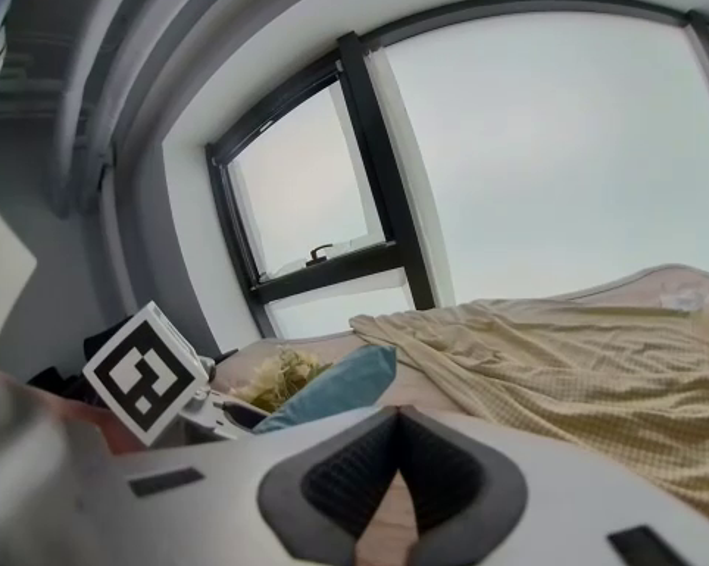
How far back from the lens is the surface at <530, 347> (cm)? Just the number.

24.3

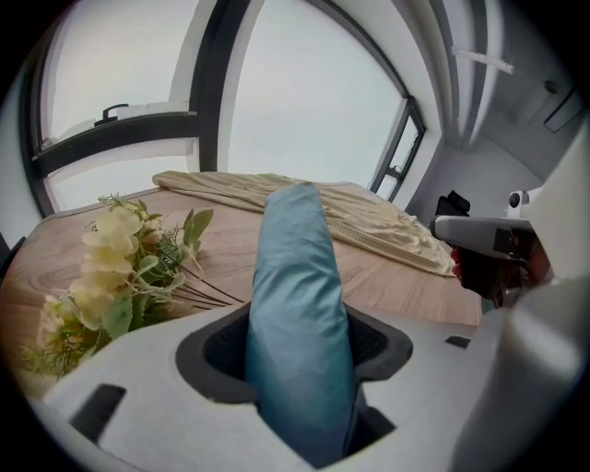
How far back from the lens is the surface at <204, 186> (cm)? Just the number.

27.0

